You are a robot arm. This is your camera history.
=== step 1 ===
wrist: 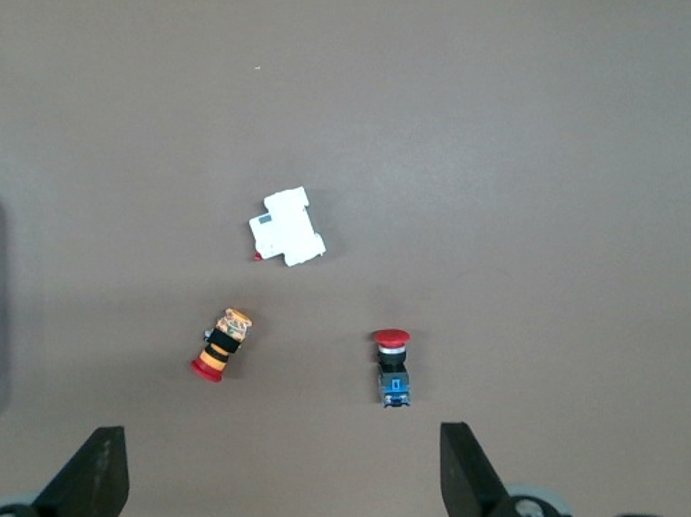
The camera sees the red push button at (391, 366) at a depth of 57.8 cm.
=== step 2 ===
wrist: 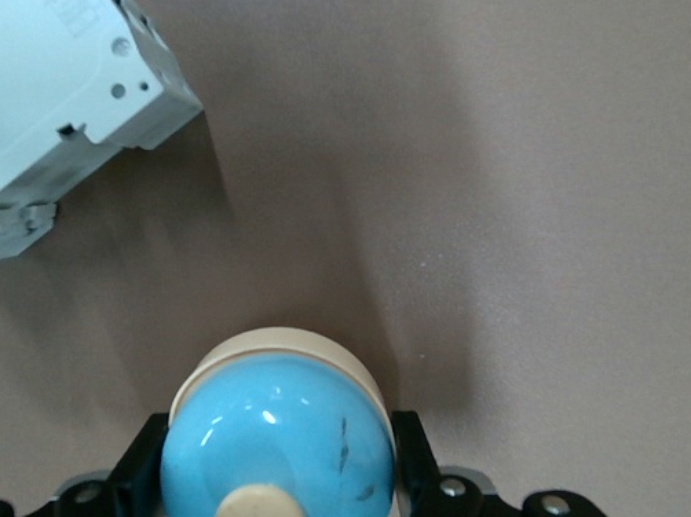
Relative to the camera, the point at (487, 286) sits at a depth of 15.5 cm.
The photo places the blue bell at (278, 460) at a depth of 11.8 cm.
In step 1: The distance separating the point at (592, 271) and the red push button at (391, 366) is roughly 25.3 cm.
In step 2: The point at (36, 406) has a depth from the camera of 15.9 cm.
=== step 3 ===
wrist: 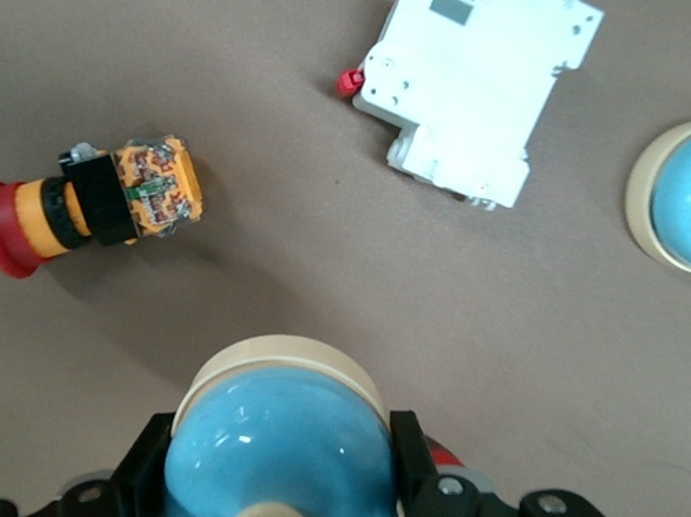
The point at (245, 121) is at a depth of 21.2 cm.
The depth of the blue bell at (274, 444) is 12.3 cm.
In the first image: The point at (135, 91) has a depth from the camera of 57.2 cm.
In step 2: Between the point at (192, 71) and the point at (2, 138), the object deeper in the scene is the point at (192, 71).
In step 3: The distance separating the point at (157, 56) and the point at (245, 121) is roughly 4.3 cm.
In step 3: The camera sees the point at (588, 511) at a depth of 10.6 cm.
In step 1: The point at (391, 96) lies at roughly 58.8 cm from the camera.
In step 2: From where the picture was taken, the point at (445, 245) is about 15.3 cm away.
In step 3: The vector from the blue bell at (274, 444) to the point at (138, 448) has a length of 3.7 cm.
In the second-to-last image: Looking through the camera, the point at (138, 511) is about 12.0 cm away.
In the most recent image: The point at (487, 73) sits 18.2 cm from the camera.
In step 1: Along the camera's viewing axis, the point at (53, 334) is 58.6 cm out.
